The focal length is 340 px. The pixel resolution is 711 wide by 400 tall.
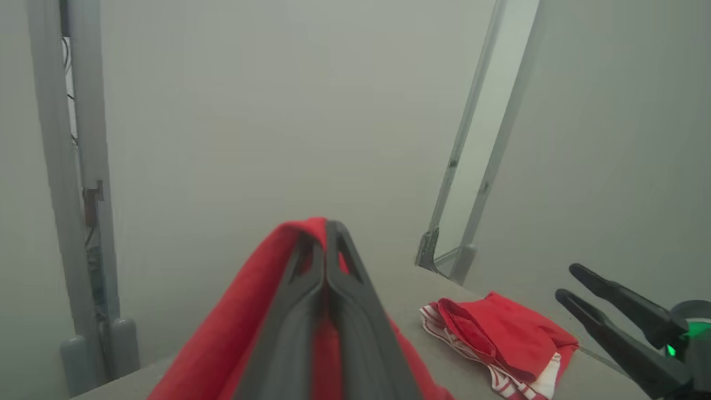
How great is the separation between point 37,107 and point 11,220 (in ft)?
0.46

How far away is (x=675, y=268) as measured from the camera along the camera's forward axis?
29.08 inches

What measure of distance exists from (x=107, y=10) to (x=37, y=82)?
0.378ft

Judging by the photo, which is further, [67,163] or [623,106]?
[623,106]

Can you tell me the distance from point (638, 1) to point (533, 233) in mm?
561

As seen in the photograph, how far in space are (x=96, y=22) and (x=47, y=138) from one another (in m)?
0.15

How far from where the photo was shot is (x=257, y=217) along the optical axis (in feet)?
2.08

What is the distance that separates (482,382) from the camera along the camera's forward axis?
43.6cm

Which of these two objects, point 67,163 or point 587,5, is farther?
point 587,5

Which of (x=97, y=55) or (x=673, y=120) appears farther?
(x=673, y=120)

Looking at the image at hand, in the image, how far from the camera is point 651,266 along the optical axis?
0.76 metres

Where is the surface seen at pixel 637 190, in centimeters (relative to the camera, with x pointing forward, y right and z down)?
(76.4, 61.5, -2.2)

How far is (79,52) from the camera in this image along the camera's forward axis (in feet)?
1.19

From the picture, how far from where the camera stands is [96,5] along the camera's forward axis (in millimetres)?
360

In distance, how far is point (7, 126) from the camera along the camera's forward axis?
0.33 meters

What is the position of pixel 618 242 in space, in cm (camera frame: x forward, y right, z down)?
(79.8, 60.1, 9.7)

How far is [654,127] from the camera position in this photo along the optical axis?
2.431 ft
